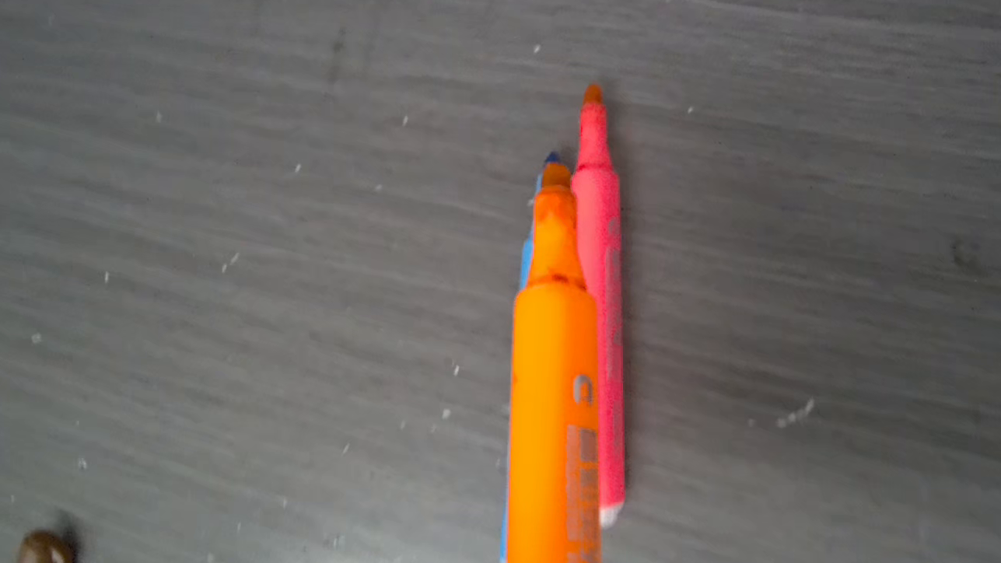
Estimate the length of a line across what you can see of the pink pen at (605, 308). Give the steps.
Real size ≈ 12.3 cm
Opposite edges: (587, 88), (622, 505)
Apparent size = √((622 − 587)² + (505 − 88)²) = 418 px
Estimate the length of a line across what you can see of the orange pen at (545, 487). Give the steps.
Real size ≈ 1.4 cm
Opposite edges: (509, 487), (597, 487)
Apparent size = 597 − 509 = 88 px
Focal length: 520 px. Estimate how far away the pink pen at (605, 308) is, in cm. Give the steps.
Depth = focal length × real size ÷ apparent size = 520 × 12.3 ÷ 418 = 15.3 cm
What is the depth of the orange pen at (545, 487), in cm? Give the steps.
Depth = focal length × real size ÷ apparent size = 520 × 1.4 ÷ 88 = 8.3 cm
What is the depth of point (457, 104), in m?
0.180
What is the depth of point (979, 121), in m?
0.144
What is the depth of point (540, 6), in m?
0.174
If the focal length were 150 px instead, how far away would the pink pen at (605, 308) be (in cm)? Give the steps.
Depth = focal length × real size ÷ apparent size = 150 × 12.3 ÷ 418 = 4.4 cm
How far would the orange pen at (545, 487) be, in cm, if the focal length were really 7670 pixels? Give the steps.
Depth = focal length × real size ÷ apparent size = 7670 × 1.4 ÷ 88 = 122.0 cm
